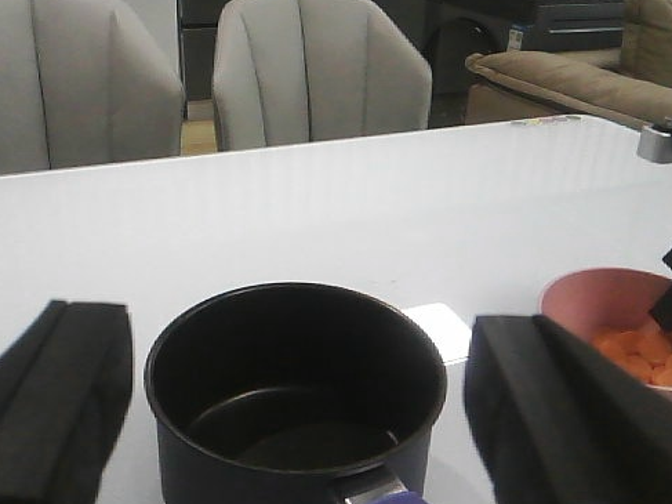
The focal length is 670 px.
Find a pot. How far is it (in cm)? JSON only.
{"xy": [295, 394], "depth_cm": 47.6}
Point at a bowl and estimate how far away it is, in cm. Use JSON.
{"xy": [591, 300], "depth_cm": 52.7}
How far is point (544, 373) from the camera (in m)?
0.093
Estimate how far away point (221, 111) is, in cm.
122.9
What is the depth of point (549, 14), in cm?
183.7
